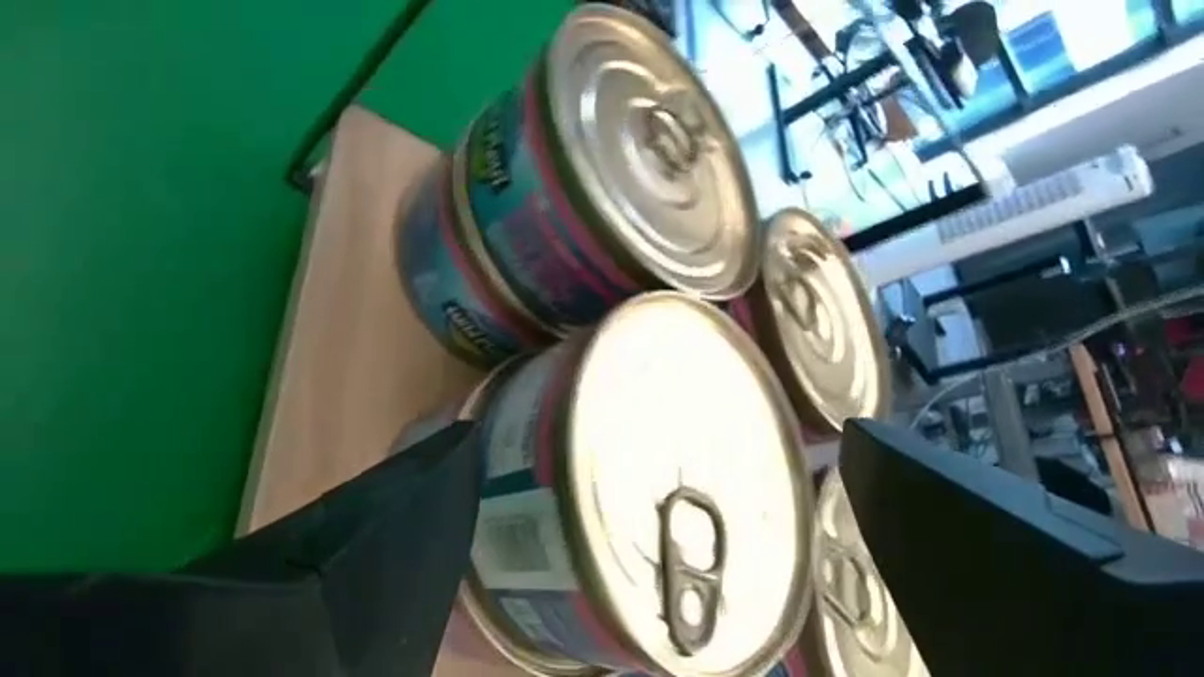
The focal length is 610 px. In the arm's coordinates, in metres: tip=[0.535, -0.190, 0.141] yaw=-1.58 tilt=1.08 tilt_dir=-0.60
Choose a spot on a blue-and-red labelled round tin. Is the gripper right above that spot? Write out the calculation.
Blue-and-red labelled round tin: at (570, 281)
Going straight down, the gripper lands at: (601, 462)
Error right in the picture ≈ 0.006 m (measured parallel to the ground, though from here the point appears left of the landing spot)
Error up in the picture ≈ 0.052 m
Picture right, in the arm's axes = (cos(yaw), sin(yaw)) = (cos(-1.58), sin(-1.58)) = (-0.009, -1.000)
Picture up, in the arm's axes = (-sin(yaw), cos(yaw)) = (1.000, -0.009)
Move = error right × picture right + error up × picture up = 0.006 × (-0.009, -1.000) + 0.052 × (1.000, -0.009) = (0.052, -0.006) m
Target = tip + move = (0.535, -0.190) + (0.052, -0.006) = (0.587, -0.196) m
Distance to move = √(0.052² + (-0.006)²) = 0.052 m
Lined up (within 0.02 m)? 0.052 ≥ 0.02, so no
